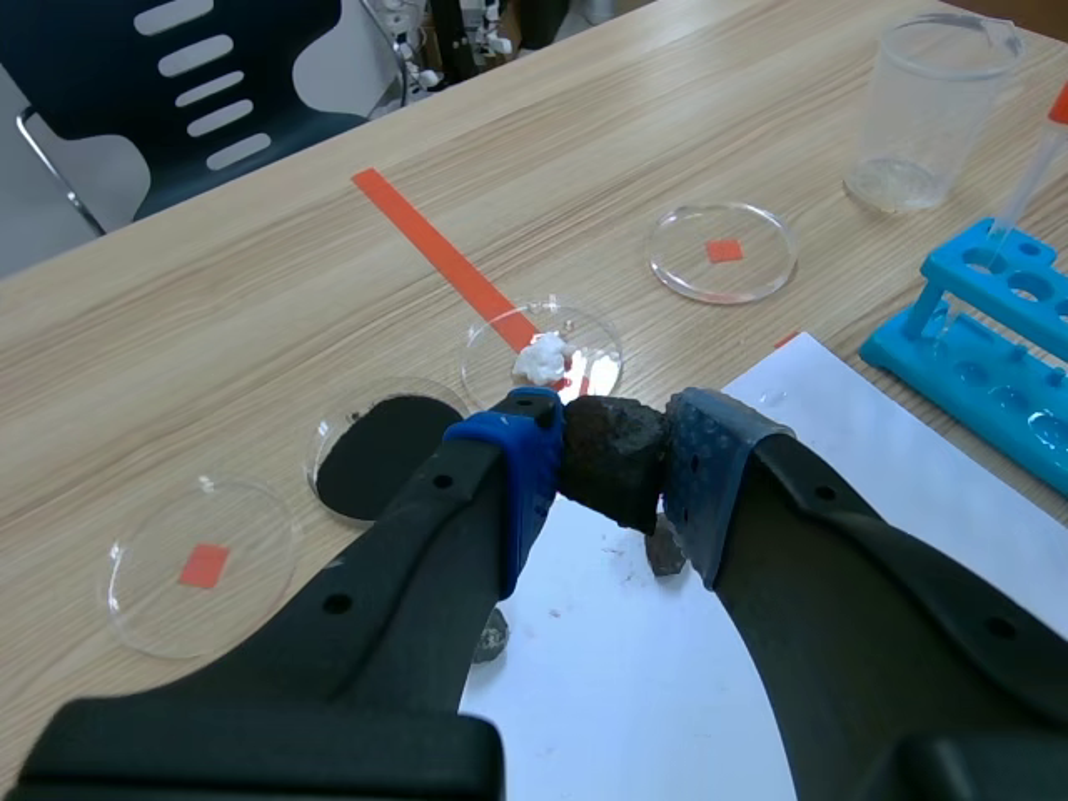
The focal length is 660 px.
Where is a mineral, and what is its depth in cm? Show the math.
Position in the image: (609, 471)
Opposite edges: (609, 518), (618, 400)
Apparent size = sqrt((618 - 609)**2 + (518 - 400)**2) = 118 px
True size ~ 2.7 cm
Depth = focal length * true size / apparent size = 660 * 2.7 / 118 = 15.1 cm
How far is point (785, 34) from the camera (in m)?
0.578
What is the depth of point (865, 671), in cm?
8.5
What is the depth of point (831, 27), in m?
0.580
